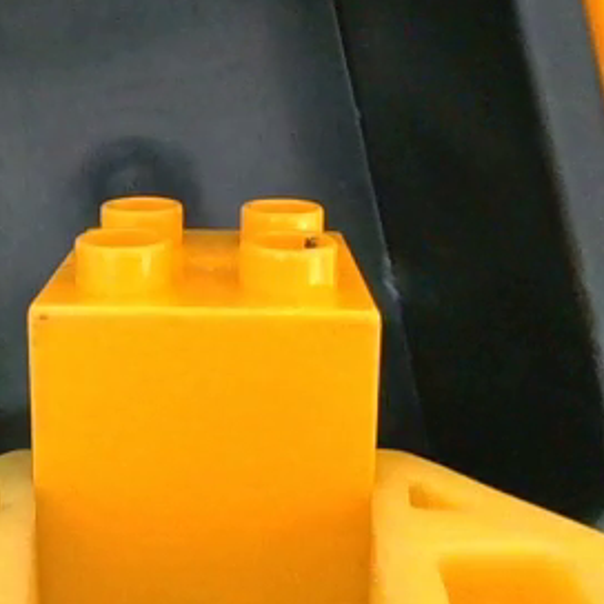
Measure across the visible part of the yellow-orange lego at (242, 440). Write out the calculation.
True size ≈ 3.0 cm
Opposite edges: (31, 436), (373, 444)
Apparent size = √((373 − 31)² + (444 − 436)²) = 342 px
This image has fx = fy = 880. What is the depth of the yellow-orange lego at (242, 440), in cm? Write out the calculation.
Distance = focal length × true size ÷ apparent size = 880 × 3.0 ÷ 342 = 7.7 cm
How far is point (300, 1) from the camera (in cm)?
18.0
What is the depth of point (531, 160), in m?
0.113
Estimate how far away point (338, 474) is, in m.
0.077
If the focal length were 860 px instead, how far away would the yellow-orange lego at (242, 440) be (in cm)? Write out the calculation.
Distance = focal length × true size ÷ apparent size = 860 × 3.0 ÷ 342 = 7.5 cm
